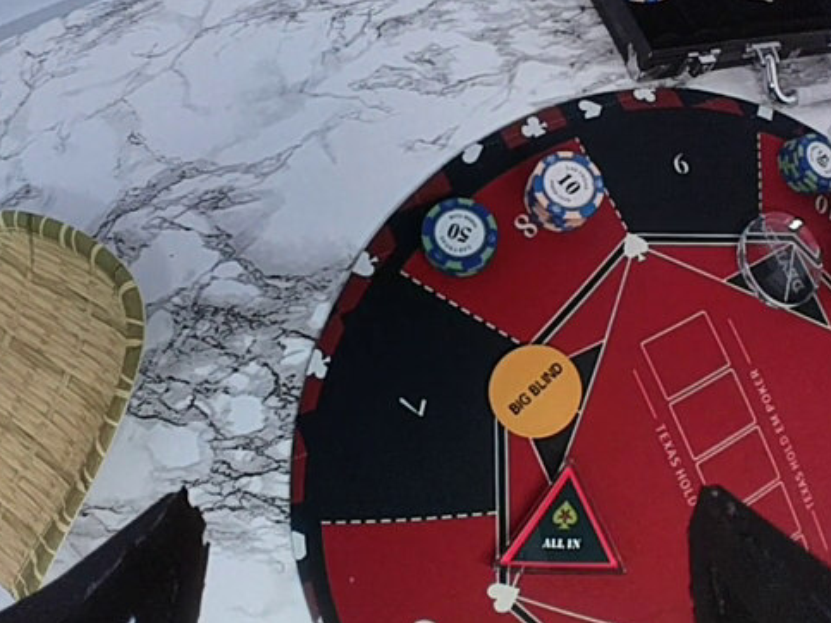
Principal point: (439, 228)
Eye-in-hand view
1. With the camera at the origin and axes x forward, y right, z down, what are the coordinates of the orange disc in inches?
11.4, 1.9, 3.1
